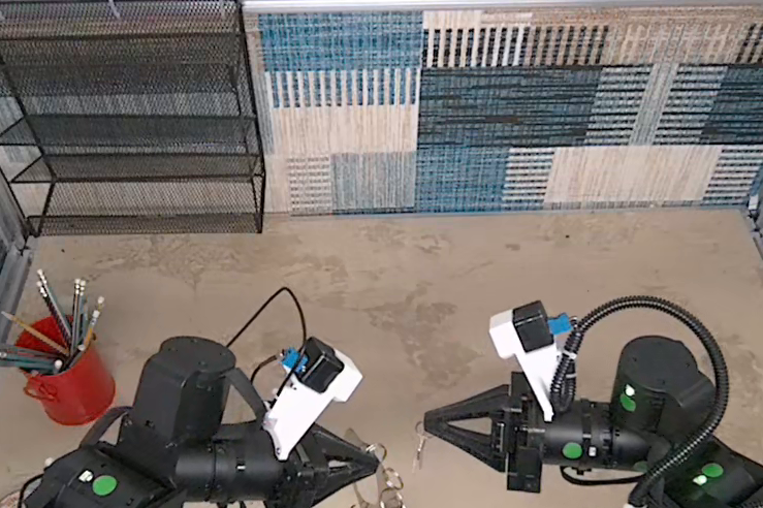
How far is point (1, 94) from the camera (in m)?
1.082
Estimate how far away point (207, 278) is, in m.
1.172
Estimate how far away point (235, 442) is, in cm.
61.5
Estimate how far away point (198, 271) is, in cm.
117.5
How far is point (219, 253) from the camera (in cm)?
119.1
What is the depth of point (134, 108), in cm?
111.0
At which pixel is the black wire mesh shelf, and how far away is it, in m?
(141, 116), 1.115 m
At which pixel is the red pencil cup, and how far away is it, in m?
(70, 375), 0.919 m
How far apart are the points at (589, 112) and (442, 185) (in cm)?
24.4
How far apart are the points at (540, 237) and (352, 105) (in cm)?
35.3
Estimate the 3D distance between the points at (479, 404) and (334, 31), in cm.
57.8
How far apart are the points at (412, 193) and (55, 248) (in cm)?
56.2
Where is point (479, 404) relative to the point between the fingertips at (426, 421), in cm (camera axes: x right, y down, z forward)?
4.4, -1.8, -2.0
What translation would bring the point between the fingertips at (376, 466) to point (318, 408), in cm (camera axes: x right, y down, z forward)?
-4.7, -6.1, -7.2
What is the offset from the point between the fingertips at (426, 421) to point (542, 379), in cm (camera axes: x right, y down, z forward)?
9.3, -4.2, -4.5
